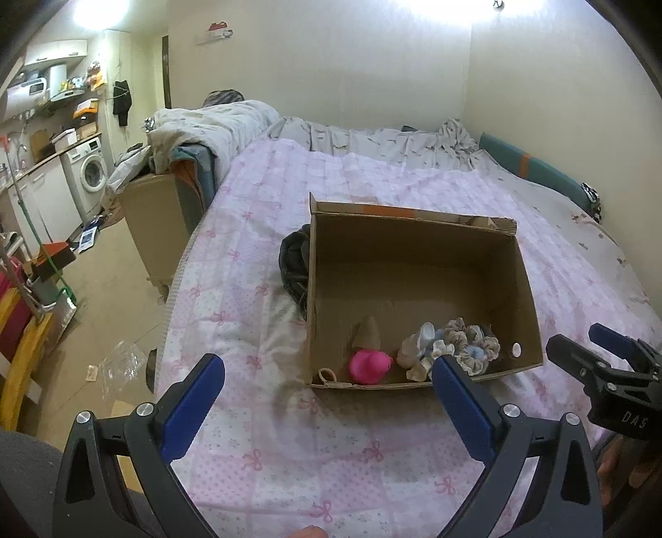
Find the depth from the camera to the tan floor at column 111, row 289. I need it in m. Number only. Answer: 1.032
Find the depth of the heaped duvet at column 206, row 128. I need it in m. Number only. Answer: 0.491
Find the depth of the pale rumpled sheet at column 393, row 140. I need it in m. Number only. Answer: 1.219
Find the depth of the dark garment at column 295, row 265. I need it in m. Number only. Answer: 0.390
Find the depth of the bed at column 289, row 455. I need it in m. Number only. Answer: 0.214
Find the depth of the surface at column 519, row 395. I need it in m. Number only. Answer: 0.241
